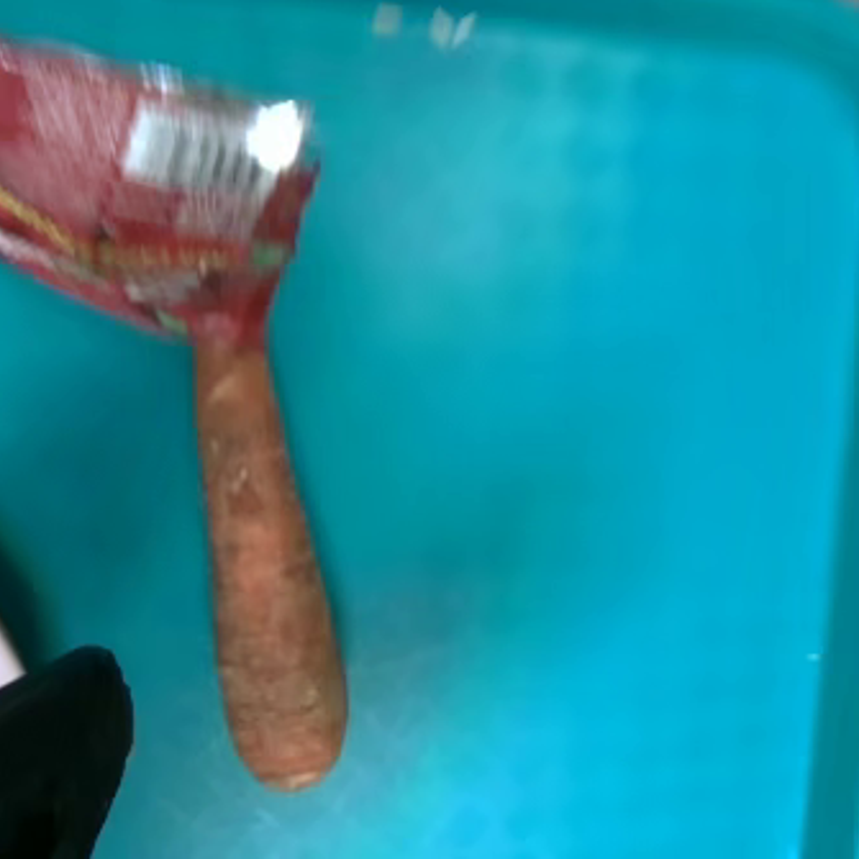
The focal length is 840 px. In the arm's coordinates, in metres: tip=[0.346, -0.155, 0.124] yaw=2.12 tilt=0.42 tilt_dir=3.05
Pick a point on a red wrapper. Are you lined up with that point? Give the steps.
Red wrapper: pixel (55, 157)
Where the gripper would land: (399, 471)
Gap right in the image: about -0.074 m
Gap up in the image: about 0.074 m
Image right, in the arm's axes = (cos(yaw), sin(yaw)) = (cos(2.12), sin(2.12)) = (-0.522, 0.853)
Image up, in the arm's axes = (-sin(yaw), cos(yaw)) = (-0.853, -0.522)
Move = gap right * image right + gap up * image up = -0.074 * (-0.522, 0.853) + 0.074 * (-0.853, -0.522) = (-0.024, -0.102) m
Target = tip + move = (0.346, -0.155) + (-0.024, -0.102) = (0.322, -0.257) m
Length of the move = sqrt((-0.024)^2 + (-0.102)^2) = 0.105 m
Lined up (within 0.02 m)? 0.105 >= 0.02, so no
